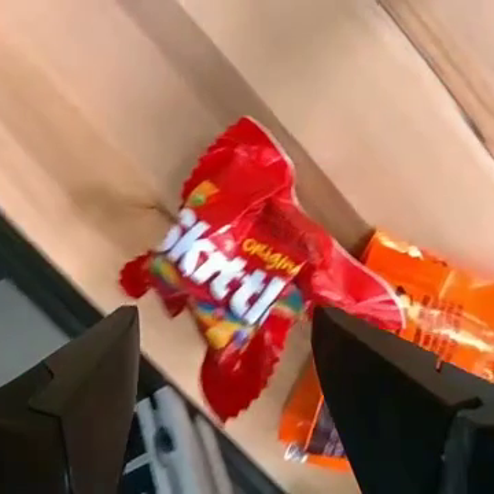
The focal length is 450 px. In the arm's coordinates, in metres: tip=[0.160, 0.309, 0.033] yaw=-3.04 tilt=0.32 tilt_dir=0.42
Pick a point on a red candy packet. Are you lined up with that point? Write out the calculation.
Red candy packet: at (246, 262)
Spot straight below the gripper: (236, 312)
Error right in the picture ≈ 0.000 m
Error up in the picture ≈ 0.010 m
Picture right, in the arm's axes = (cos(yaw), sin(yaw)) = (cos(-3.04), sin(-3.04)) = (-0.995, -0.101)
Picture up, in the arm's axes = (-sin(yaw), cos(yaw)) = (0.101, -0.995)
Move = error right × picture right + error up × picture up = 0.000 × (-0.995, -0.101) + 0.010 × (0.101, -0.995) = (0.001, -0.010) m
Target = tip + move = (0.160, 0.309) + (0.001, -0.010) = (0.161, 0.299) m
Length of the move = √(0.001² + (-0.010)²) = 0.010 m
Lined up (within 0.02 m)? 0.010 < 0.02, so yes
